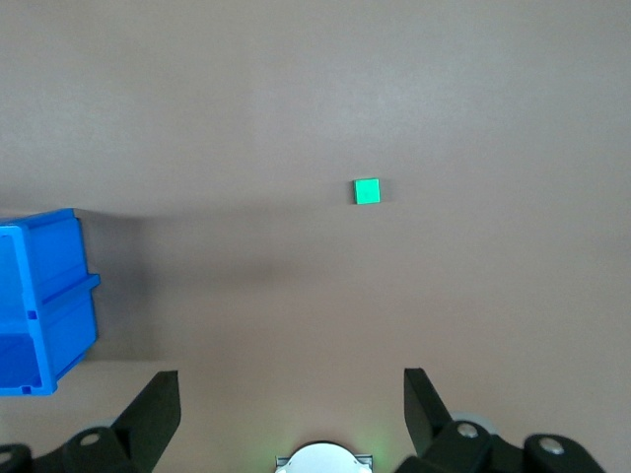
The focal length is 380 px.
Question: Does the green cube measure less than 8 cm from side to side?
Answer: yes

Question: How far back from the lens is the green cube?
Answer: ~58 cm

